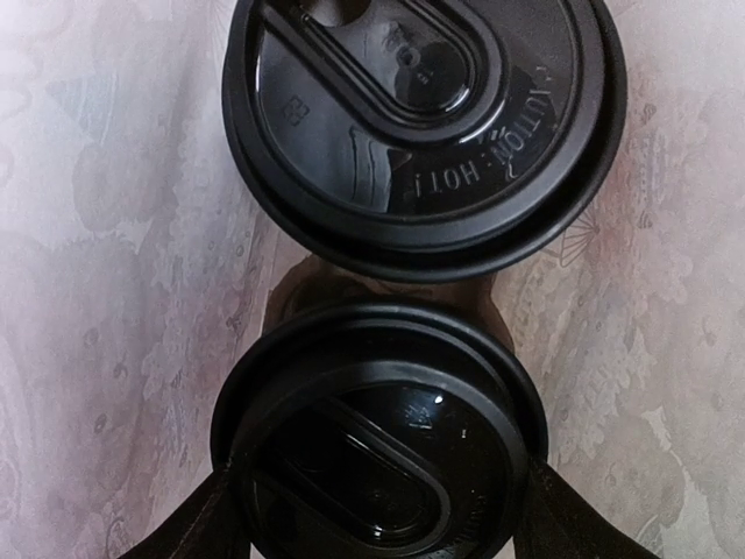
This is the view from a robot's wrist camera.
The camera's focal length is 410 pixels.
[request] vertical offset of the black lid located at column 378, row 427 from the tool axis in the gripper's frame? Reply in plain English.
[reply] I'd say 23 mm up.
